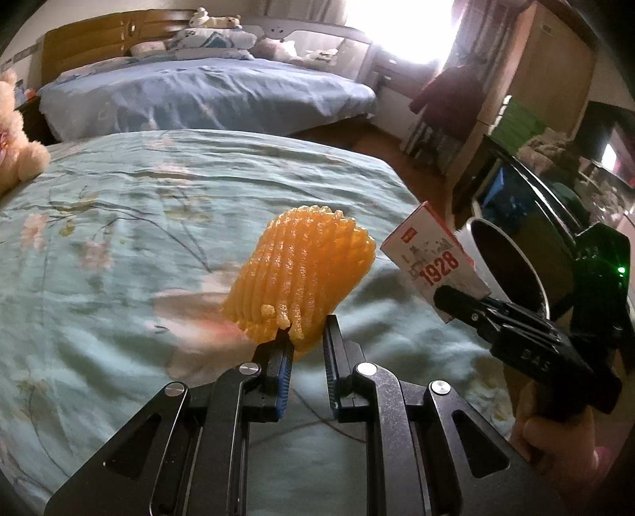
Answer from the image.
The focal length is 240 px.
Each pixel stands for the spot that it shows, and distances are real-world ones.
the point at (194, 358) to the point at (169, 217) dist:
0.13 m
the point at (414, 172) z-depth:
1.83 m
foreground pick, the point at (485, 215) vs the point at (194, 358):
the point at (194, 358)
